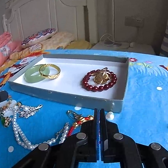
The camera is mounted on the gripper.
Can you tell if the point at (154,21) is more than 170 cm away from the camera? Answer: No
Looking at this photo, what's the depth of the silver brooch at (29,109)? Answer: 21.8 cm
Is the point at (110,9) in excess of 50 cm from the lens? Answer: Yes
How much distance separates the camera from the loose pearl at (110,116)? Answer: 18.2 cm
